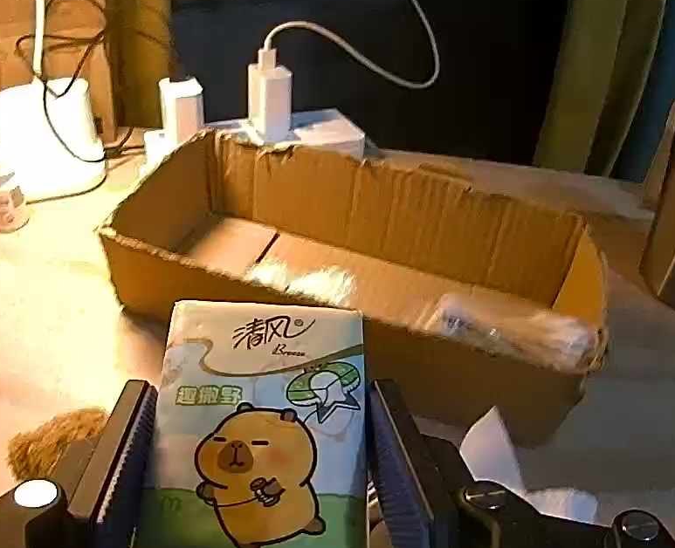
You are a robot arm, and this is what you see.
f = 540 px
> Can you tell if the spot at (419,221) is more than 0.79 m away from the camera? Yes or no?
No.
> The spot at (559,339) vs the spot at (100,189), which is nearer the lens?
The spot at (559,339).
> Checking: how far is the spot at (438,422) from the spot at (100,189) in m? Roughly is fine.
~0.33 m.
> What distance is the spot at (560,385) from the camera at in m? Roughly is fine.
~0.22 m.
